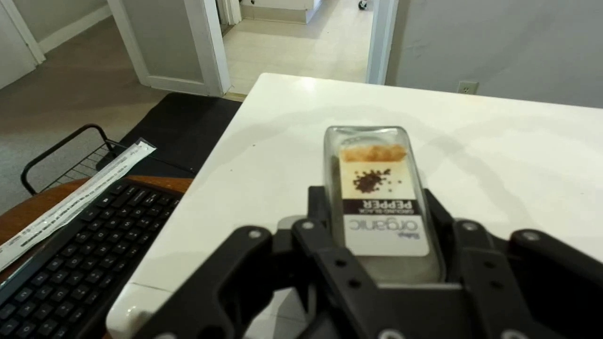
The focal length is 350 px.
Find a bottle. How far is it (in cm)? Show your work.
Pixel: (382, 227)
Endpoints: (331, 219), (424, 193)
Span in pixels = sqrt((424 - 331)^2 + (219 - 193)^2) = 97 px
Real span ≈ 4.0 cm
Distance = focal length * real span / span in pixels = 350 * 4.0 / 97 = 14.4 cm
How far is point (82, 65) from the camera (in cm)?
236.6
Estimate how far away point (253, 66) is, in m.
2.411
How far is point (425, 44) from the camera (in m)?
1.675
